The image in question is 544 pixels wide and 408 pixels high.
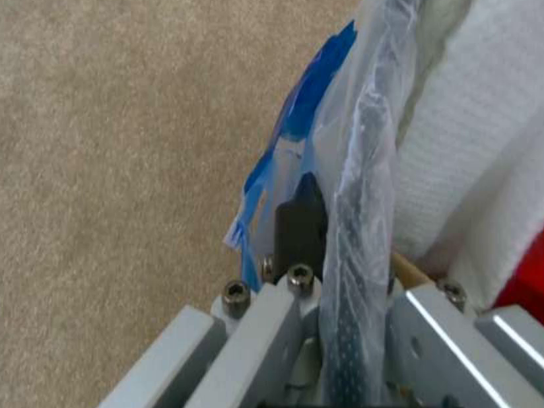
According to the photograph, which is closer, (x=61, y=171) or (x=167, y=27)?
(x=61, y=171)

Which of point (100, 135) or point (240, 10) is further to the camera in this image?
point (240, 10)

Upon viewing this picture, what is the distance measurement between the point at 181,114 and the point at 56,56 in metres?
0.17

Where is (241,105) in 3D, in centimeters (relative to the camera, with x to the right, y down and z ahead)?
(-3.9, -9.9, 43.5)

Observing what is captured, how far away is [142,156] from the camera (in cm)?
39.8

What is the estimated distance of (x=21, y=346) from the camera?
0.33m

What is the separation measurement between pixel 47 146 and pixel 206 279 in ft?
0.72

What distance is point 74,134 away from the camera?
1.290 ft

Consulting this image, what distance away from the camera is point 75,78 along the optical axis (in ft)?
1.35

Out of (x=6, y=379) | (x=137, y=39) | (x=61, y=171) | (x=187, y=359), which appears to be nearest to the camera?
(x=187, y=359)

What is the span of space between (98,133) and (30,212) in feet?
0.32

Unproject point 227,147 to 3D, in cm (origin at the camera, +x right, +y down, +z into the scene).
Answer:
(-5.6, -5.4, 41.7)

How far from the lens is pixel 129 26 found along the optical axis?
0.44 m

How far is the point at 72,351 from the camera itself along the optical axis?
33.4cm

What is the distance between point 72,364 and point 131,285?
7.6 cm

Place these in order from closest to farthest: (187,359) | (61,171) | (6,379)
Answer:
(187,359) → (6,379) → (61,171)

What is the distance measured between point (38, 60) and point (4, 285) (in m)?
0.21

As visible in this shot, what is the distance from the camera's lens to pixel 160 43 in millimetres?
443

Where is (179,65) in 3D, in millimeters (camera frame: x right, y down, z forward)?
(-123, -140, 438)

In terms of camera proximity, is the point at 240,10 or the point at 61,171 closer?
the point at 61,171

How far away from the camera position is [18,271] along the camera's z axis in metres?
0.35

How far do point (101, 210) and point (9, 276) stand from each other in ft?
0.32

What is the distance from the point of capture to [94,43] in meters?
0.43
